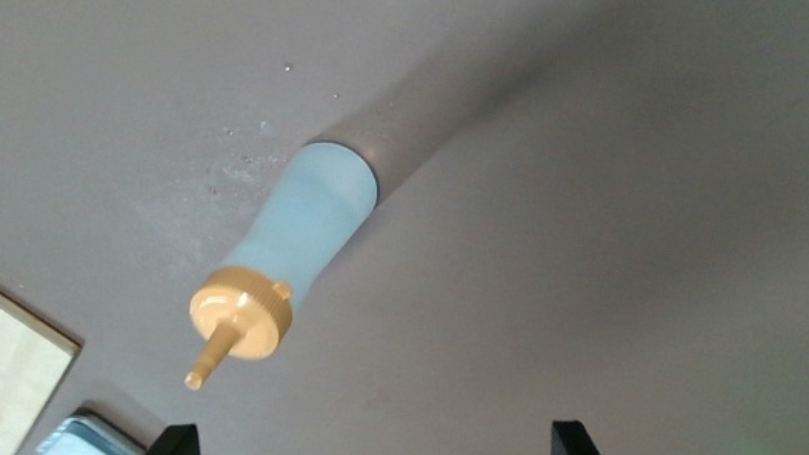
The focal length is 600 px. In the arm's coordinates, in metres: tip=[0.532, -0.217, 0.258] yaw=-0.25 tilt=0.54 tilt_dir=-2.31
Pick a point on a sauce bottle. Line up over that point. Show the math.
Sauce bottle: at (306, 246)
Where the gripper would land: (508, 82)
Error right in the image ≈ -0.101 m
Error up in the image ≈ -0.074 m
Image right, in the arm's axes = (cos(yaw), sin(yaw)) = (cos(-0.25), sin(-0.25)) = (0.969, -0.247)
Image up, in the arm's axes = (-sin(yaw), cos(yaw)) = (0.247, 0.969)
Move = error right × image right + error up × image up = -0.101 × (0.969, -0.247) + (-0.074) × (0.247, 0.969) = (-0.116, -0.047) m
Target = tip + move = (0.532, -0.217) + (-0.116, -0.047) = (0.416, -0.264) m
Distance to move = √((-0.116)² + (-0.047)²) = 0.125 m
Lined up before the move (within 0.02 m)? 0.125 ≥ 0.02, so no
